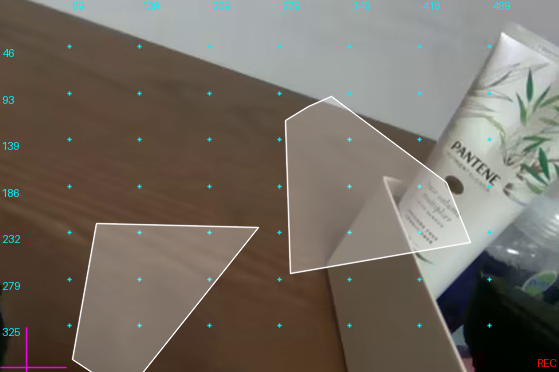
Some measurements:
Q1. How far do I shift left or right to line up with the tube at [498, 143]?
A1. My estimate is 14.3 centimetres right.

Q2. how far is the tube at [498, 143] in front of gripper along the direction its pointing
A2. Roughly 15.4 centimetres.

